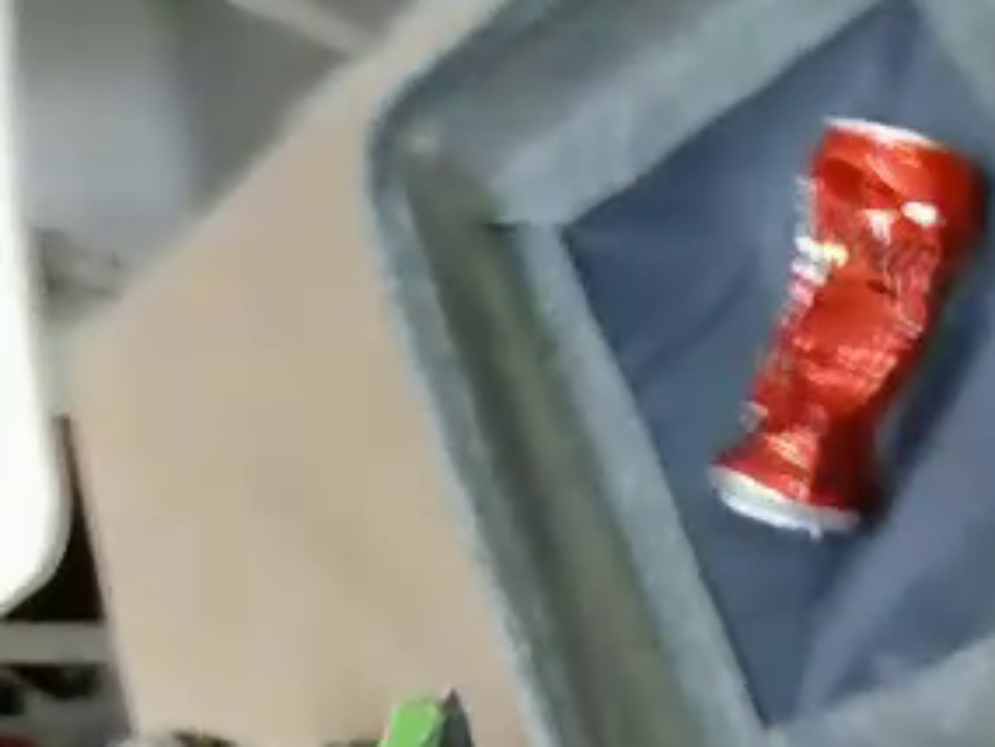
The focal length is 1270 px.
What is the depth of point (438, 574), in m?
0.51
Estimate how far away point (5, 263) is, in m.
0.77
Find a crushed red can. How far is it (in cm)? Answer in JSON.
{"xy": [892, 200], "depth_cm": 36.4}
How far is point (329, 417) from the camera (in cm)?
55.6
